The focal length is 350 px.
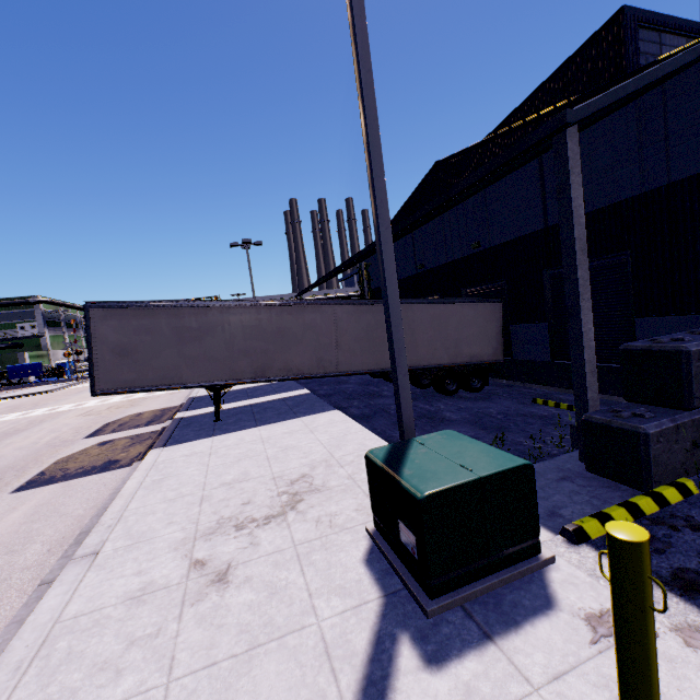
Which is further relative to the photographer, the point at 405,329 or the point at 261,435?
the point at 405,329

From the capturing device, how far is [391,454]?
4.13 m

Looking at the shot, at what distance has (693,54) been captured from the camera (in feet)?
20.3

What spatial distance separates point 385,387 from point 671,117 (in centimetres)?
1349

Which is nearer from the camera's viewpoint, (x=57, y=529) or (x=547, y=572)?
(x=547, y=572)

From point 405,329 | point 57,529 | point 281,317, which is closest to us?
point 57,529

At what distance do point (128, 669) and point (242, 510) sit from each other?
252 cm

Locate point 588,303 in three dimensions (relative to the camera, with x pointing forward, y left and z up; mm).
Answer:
(5762, -3934, 765)

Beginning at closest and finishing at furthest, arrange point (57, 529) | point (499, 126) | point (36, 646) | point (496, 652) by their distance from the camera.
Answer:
point (496, 652), point (36, 646), point (57, 529), point (499, 126)

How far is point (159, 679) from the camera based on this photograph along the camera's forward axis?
112 inches

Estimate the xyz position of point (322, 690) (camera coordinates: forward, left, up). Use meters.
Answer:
(2.60, 0.21, -2.53)

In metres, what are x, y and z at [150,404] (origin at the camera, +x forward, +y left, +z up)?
(19.17, 10.93, -2.97)

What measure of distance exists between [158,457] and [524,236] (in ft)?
47.7

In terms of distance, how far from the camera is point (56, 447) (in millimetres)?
12141

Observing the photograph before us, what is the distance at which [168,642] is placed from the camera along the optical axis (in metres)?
3.21

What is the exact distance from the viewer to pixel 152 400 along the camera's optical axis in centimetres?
2030

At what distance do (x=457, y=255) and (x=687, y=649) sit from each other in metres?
17.0

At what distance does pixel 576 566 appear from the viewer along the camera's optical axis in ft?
12.0

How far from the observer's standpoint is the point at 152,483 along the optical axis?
7039 mm

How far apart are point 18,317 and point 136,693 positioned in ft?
272

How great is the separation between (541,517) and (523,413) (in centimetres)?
708

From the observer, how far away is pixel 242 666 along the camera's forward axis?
288cm

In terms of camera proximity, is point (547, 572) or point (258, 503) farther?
point (258, 503)
